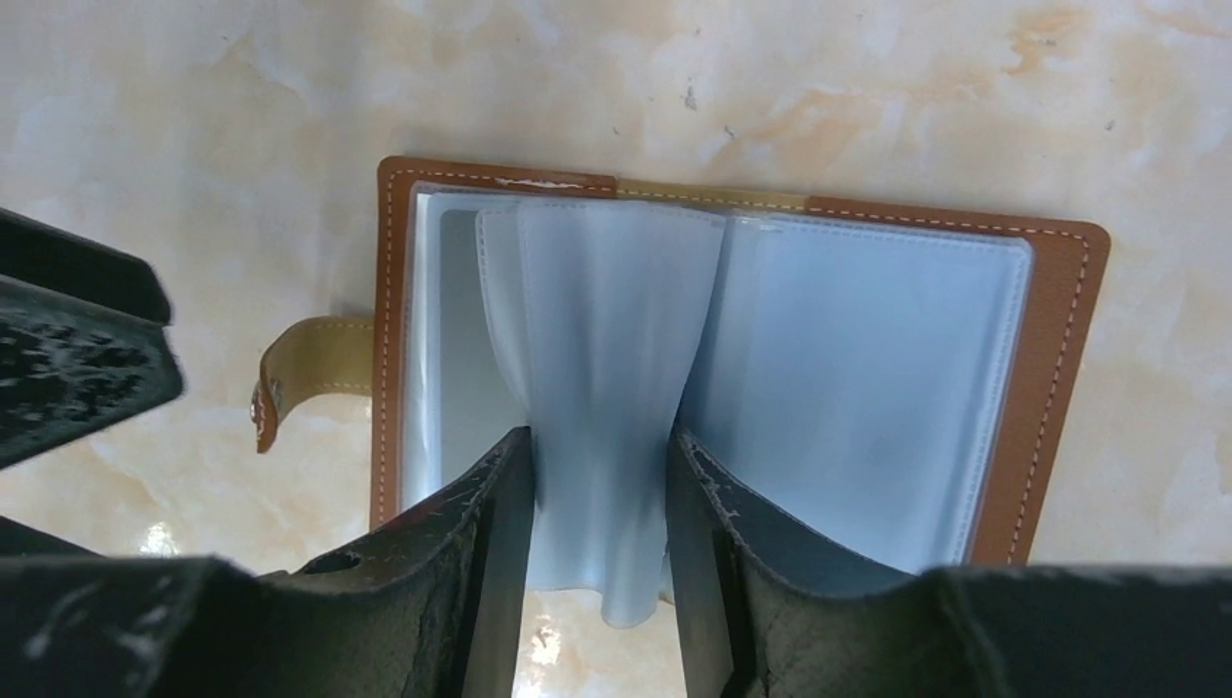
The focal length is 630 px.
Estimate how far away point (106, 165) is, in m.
0.168
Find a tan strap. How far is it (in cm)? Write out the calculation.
Pixel: (318, 359)
Edges: (251, 404), (371, 338)
Apparent size = sqrt((371 - 251)^2 + (404 - 338)^2) = 137 px
Actual size ≈ 3.7 cm
Distance from the camera = focal length * actual size / apparent size = 630 * 3.7 / 137 = 17.0 cm
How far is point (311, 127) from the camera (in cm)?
15.7
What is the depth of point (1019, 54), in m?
0.129
